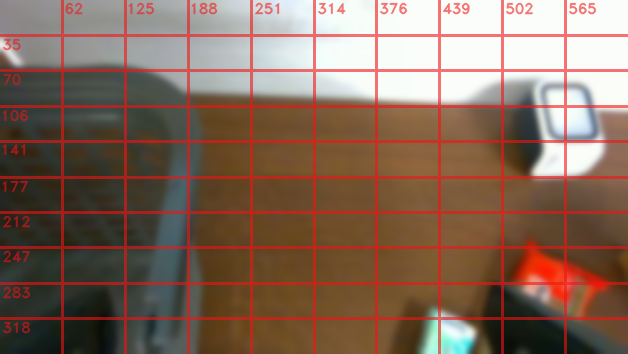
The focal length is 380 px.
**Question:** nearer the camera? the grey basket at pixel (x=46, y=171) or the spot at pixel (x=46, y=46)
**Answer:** the grey basket at pixel (x=46, y=171)

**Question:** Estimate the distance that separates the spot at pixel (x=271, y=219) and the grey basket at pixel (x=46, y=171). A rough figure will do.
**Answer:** around 27 cm

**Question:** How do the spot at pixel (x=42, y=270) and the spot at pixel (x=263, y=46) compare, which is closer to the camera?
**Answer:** the spot at pixel (x=42, y=270)

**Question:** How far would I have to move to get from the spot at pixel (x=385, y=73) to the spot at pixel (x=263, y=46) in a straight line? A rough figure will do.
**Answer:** around 19 cm

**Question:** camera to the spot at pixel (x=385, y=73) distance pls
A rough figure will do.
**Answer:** around 58 cm

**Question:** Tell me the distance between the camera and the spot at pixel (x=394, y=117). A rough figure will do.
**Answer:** around 61 cm

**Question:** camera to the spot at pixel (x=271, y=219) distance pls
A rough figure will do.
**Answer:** around 51 cm

